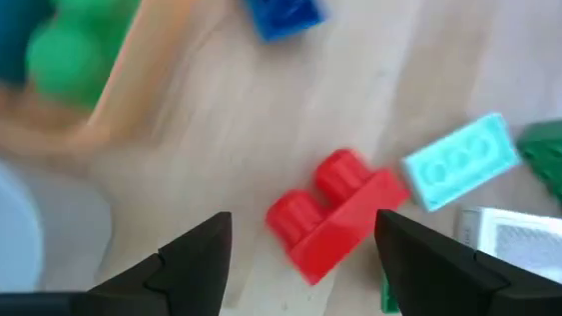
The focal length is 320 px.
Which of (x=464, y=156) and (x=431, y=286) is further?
(x=464, y=156)

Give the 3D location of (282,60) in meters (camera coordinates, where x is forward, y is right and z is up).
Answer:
(0.175, 0.001, 0.052)

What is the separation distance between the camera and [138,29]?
4.71 inches

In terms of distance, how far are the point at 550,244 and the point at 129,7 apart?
0.805 feet

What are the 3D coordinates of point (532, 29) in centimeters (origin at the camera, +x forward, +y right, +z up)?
(20.5, 15.6, 8.0)

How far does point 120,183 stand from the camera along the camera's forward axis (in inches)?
6.19

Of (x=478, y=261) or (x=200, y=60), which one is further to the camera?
(x=200, y=60)

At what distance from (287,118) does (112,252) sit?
0.112 meters

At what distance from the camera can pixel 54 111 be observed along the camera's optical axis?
0.501 ft

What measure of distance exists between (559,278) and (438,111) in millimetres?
112

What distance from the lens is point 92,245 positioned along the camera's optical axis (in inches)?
5.69

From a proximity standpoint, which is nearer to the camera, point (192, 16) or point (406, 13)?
point (192, 16)

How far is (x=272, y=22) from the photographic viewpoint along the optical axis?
15.3 centimetres

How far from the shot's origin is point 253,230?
0.551 ft

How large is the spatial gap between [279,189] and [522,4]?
19.0 centimetres

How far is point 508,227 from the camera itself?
175 millimetres

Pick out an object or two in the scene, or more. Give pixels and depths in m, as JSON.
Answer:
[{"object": "red brick", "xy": [334, 213], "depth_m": 0.143}, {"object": "teal brick", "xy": [459, 161], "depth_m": 0.178}]

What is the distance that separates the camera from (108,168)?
157 millimetres
